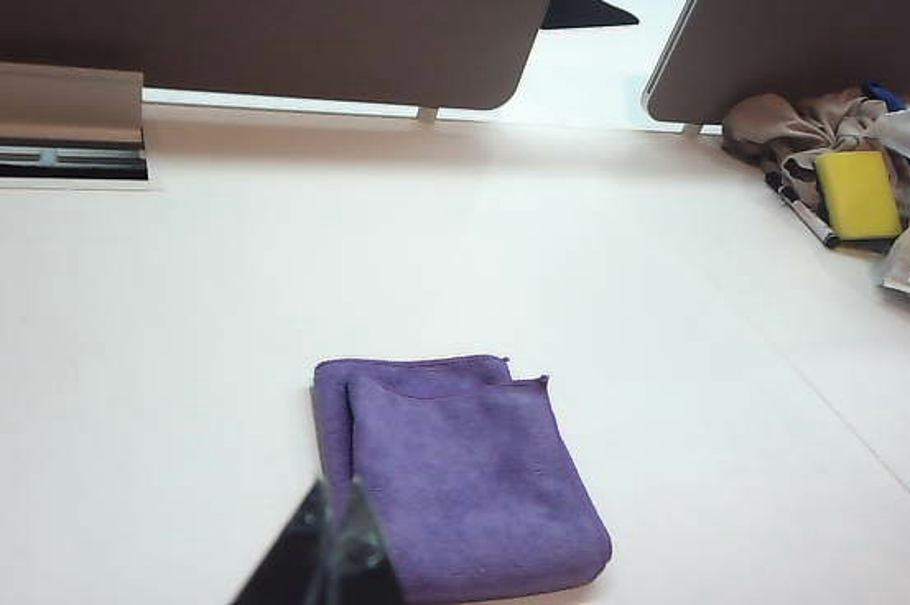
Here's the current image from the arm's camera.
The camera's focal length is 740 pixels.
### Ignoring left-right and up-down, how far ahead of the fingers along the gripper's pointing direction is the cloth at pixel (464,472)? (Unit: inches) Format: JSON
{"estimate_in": 10.2}

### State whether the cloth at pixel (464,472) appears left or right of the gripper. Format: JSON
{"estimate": "right"}

